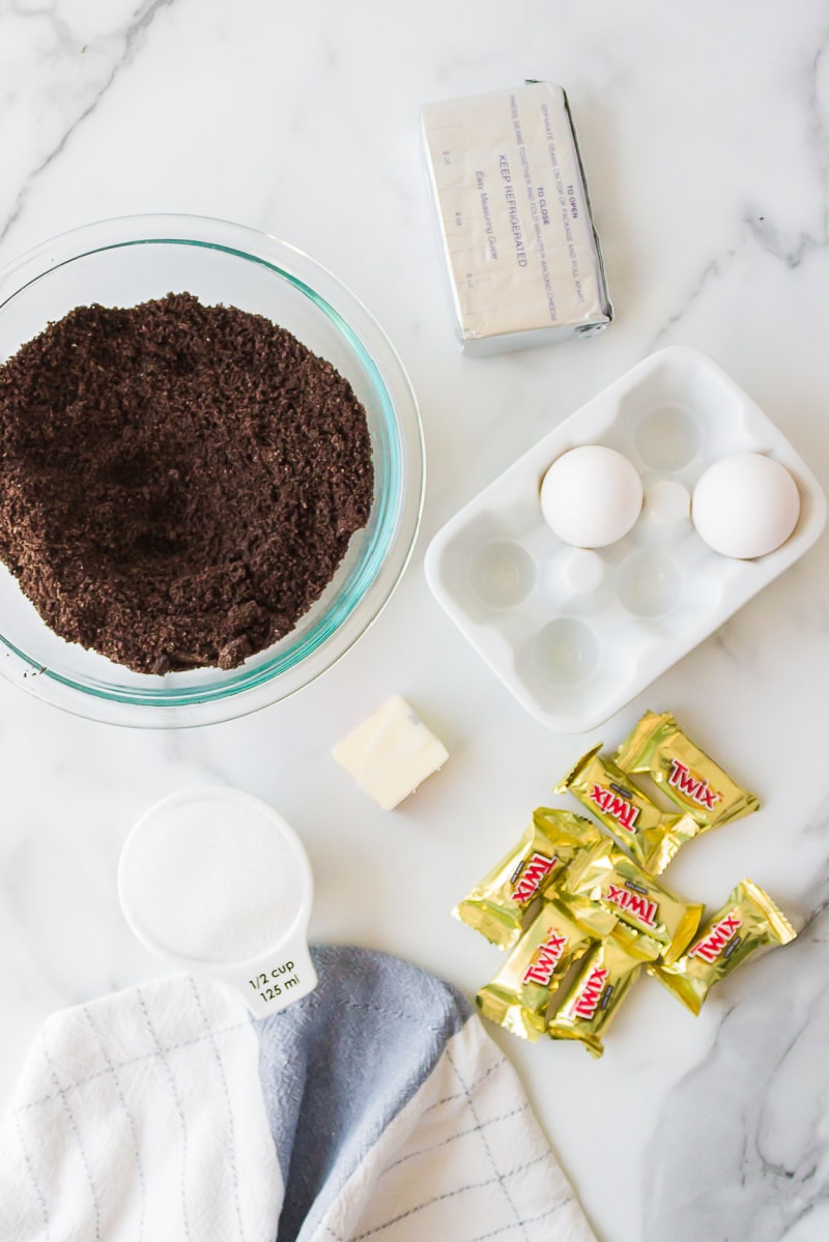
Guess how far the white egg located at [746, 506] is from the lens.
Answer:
about 533 millimetres
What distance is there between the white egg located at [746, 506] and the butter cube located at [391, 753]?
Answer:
about 185 millimetres
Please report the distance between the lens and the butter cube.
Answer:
about 589 millimetres
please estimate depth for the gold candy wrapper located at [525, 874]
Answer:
about 595 millimetres
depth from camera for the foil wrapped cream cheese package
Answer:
about 567 millimetres
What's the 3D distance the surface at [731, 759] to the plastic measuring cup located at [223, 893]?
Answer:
about 236 millimetres
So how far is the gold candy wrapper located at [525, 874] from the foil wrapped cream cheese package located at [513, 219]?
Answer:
about 285 millimetres
